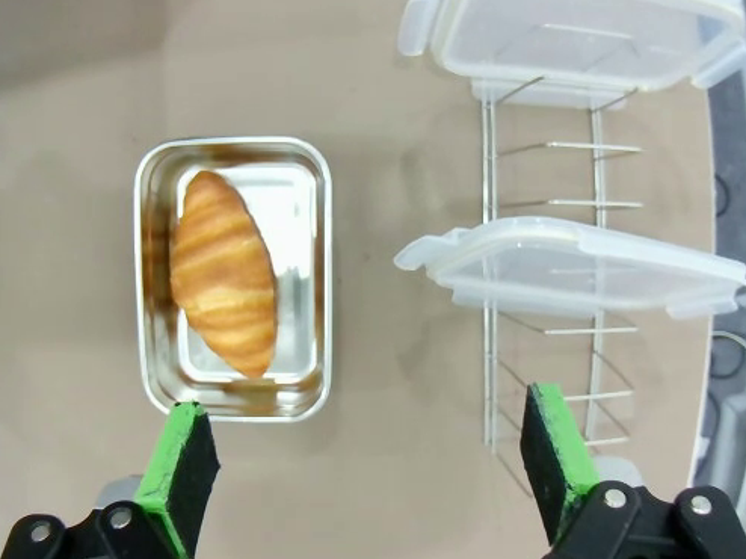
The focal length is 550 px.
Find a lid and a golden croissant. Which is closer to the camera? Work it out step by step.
Lid: at (580, 23), depth ≈ 27.9 cm
Golden croissant: at (222, 272), depth ≈ 34.9 cm
Compare the depths: 27.9 < 34.9
Closer: lid
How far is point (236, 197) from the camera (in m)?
0.37
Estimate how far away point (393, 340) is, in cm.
40.8
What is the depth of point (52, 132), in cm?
37.7
